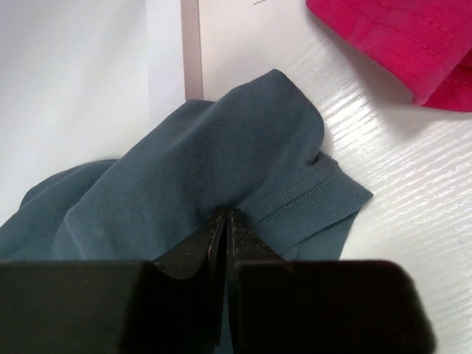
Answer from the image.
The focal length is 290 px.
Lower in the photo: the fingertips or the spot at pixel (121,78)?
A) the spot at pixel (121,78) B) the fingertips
B

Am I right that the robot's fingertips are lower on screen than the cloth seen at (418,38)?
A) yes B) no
A

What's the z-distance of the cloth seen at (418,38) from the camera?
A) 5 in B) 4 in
B

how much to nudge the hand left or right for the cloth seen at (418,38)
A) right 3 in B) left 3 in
A

